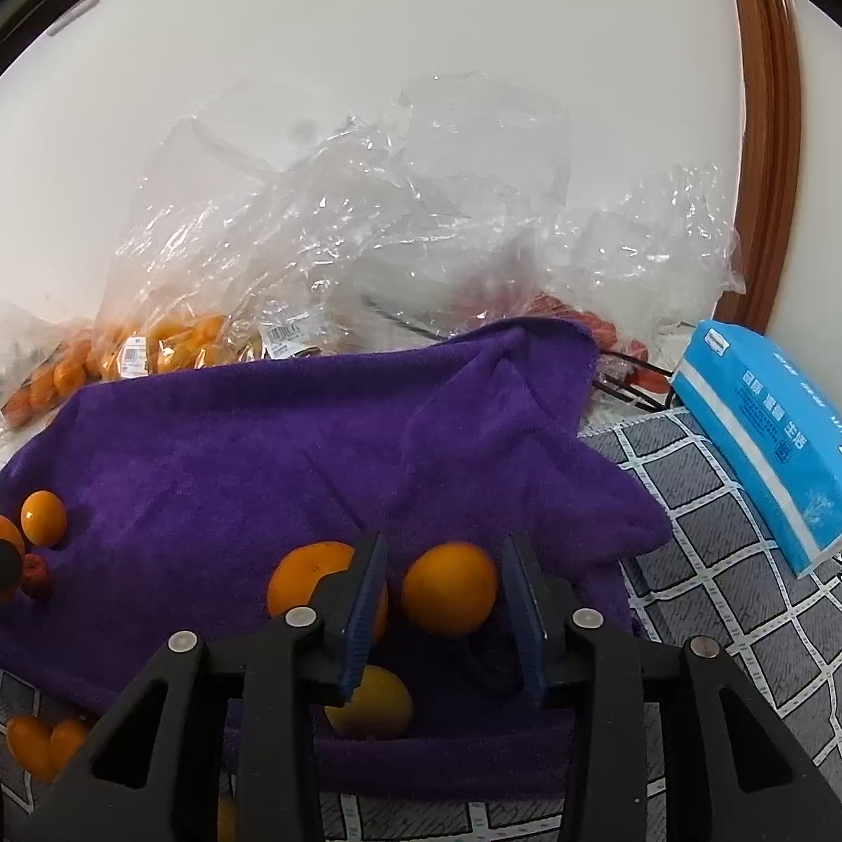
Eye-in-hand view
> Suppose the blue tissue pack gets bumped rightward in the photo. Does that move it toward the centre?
no
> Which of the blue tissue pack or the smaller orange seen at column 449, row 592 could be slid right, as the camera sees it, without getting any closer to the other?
the blue tissue pack
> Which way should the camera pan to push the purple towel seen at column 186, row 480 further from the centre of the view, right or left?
right
